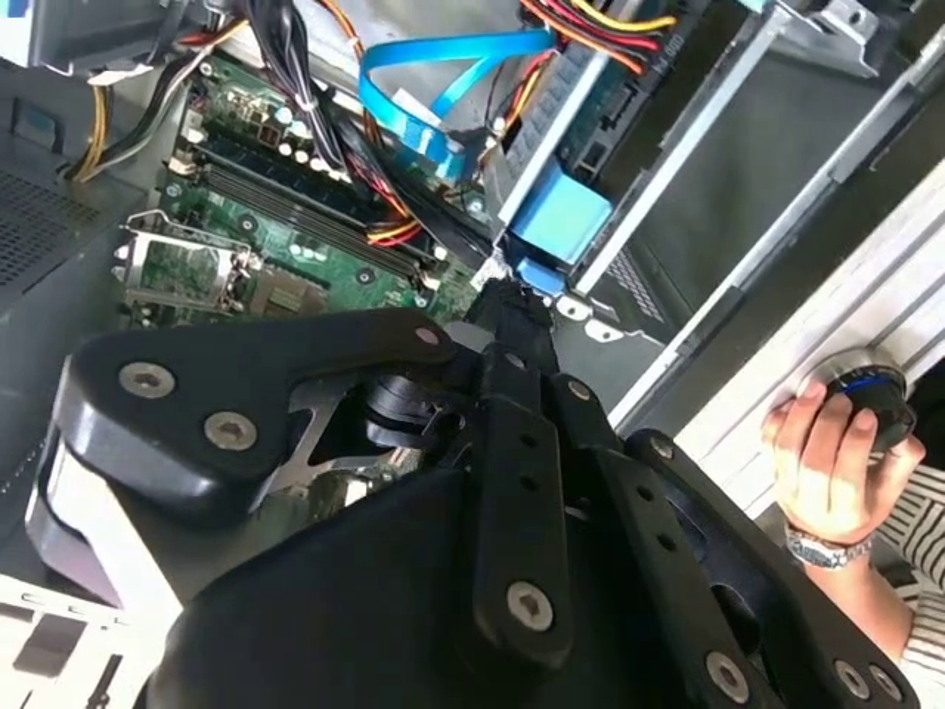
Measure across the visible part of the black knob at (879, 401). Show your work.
True span ≈ 5.9 cm
Opposite edges: (853, 369), (907, 436)
Span in the image = √((907 - 853)² + (436 - 369)²) = 86 px
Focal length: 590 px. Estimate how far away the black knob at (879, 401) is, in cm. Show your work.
Distance from the camera = focal length · true span / span in the image = 590 · 5.9 / 86 = 40.5 cm
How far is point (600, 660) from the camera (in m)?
0.068
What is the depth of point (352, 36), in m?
0.286
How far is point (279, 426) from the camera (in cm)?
7.6
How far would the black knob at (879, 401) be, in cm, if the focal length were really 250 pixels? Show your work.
Distance from the camera = focal length · true span / span in the image = 250 · 5.9 / 86 = 17.2 cm
